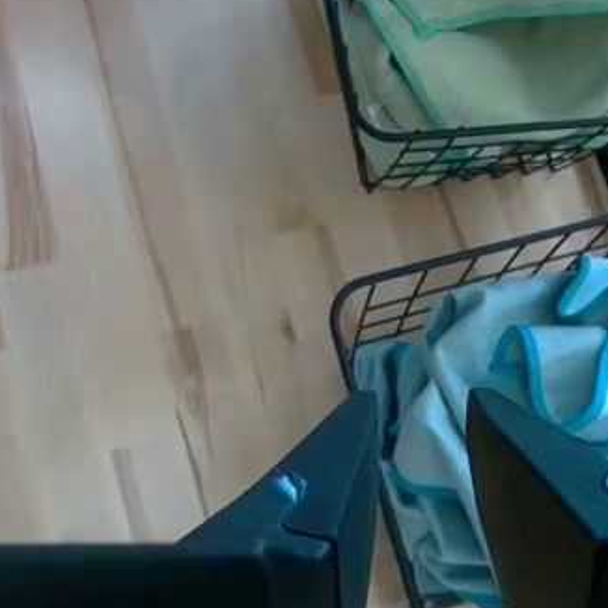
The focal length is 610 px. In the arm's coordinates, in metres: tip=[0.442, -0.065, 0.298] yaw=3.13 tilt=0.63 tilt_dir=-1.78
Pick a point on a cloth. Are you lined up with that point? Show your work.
Cloth: at (579, 340)
Where the gripper would land if lowered straight down: (326, 467)
Gap right in the image: about 0.123 m
Gap up in the image: about 0.063 m
Image right, in the arm's axes = (cos(yaw), sin(yaw)) = (cos(3.13), sin(3.13)) = (-1.000, 0.012)
Image up, in the arm's axes = (-sin(yaw), cos(yaw)) = (-0.012, -1.000)
Move = gap right * image right + gap up * image up = 0.123 * (-1.000, 0.012) + 0.063 * (-0.012, -1.000) = (-0.124, -0.062) m
Target = tip + move = (0.442, -0.065) + (-0.124, -0.062) = (0.318, -0.127) m
Distance to move = sqrt((-0.124)^2 + (-0.062)^2) = 0.139 m
Lined up (within 0.02 m)? 0.139 >= 0.02, so no
